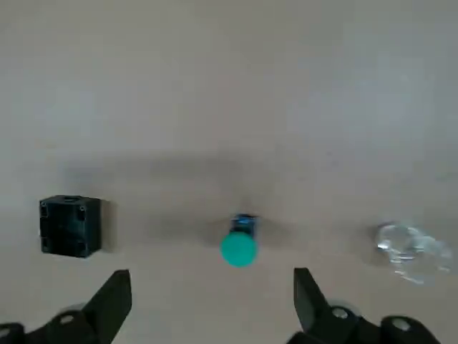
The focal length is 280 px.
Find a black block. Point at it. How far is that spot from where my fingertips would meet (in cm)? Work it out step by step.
Where the fingertips would meet: pixel (214, 270), depth ≈ 15.6 cm
Black block: pixel (70, 223), depth ≈ 37.0 cm
Ahead = object depth − fingertip depth = 37.0 − 15.6 = 21.4 cm
Right of the fingertips ≈ -20.6 cm
Down from the fingertips ≈ 1.4 cm
Total distance = √(ahead² + right² + down²) = √(21.4² + (-20.6)² + 1.4²) = 29.7 cm
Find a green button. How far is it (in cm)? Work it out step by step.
Position in the image: (239, 247)
Edge pixels: (222, 241), (255, 257)
Span in pixels = √((255 − 222)² + (257 − 241)²) = 37 px
Actual span ≈ 3.8 cm
Depth = focal length × actual span / span in pixels = 280 × 3.8 / 37 = 28.8 cm
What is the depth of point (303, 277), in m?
0.124
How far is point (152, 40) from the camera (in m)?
0.350
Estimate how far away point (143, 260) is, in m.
0.394
